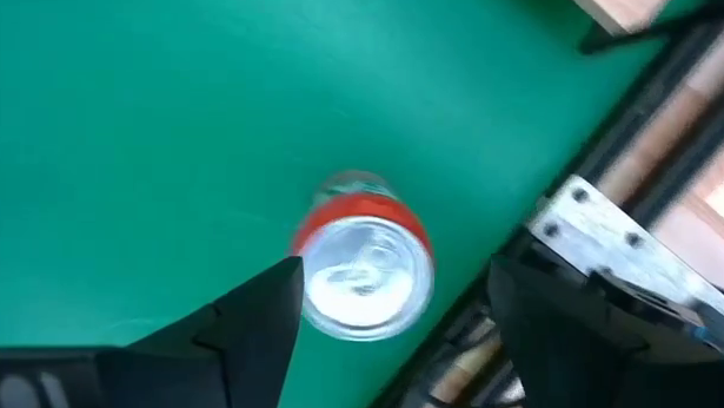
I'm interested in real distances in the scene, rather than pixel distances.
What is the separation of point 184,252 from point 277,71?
0.459 feet

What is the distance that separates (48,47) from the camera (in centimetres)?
23.7

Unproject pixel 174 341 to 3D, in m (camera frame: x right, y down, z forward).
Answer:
(-0.030, 0.022, 0.060)

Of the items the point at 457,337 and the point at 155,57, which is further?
the point at 457,337

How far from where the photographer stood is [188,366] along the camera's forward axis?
0.051m

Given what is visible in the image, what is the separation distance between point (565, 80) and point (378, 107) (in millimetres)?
129

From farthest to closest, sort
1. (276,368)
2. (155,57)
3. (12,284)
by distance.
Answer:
1. (12,284)
2. (155,57)
3. (276,368)

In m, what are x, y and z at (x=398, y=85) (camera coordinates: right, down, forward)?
(0.024, -0.078, 0.252)

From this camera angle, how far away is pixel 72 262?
0.263 metres

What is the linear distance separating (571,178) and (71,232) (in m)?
0.338

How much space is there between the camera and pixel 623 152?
235 mm

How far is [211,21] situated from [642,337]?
10.38 inches

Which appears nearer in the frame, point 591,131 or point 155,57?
point 155,57

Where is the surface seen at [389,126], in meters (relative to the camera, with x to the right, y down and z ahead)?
(0.018, -0.052, 0.257)

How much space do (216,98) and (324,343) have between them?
0.190 meters

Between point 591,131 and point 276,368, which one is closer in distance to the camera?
point 276,368

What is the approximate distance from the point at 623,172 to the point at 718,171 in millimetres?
52

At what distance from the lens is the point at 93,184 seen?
254mm

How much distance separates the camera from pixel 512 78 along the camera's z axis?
0.836ft

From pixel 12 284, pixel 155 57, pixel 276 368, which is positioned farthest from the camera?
pixel 12 284

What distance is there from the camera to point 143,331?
0.902 ft

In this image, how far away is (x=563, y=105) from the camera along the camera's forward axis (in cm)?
26.0

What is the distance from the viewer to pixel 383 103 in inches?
9.98
